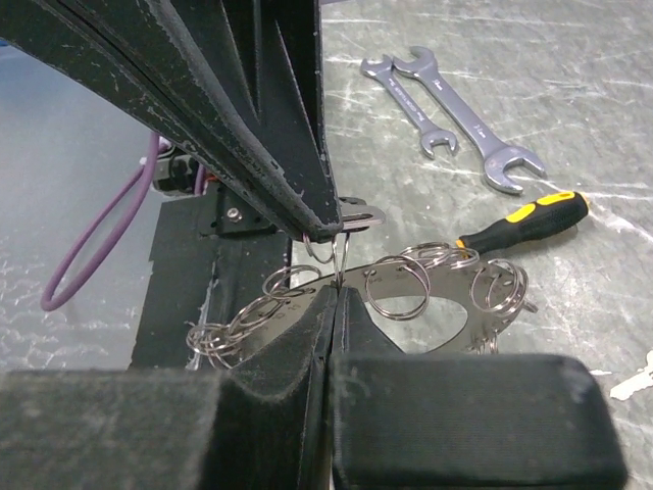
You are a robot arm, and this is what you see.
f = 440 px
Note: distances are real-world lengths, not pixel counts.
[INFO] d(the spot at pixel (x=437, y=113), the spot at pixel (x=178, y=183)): 0.261 m
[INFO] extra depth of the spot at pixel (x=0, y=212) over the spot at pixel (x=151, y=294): 0.100 m
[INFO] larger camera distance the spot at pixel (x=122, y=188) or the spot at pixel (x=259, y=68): The spot at pixel (x=122, y=188)
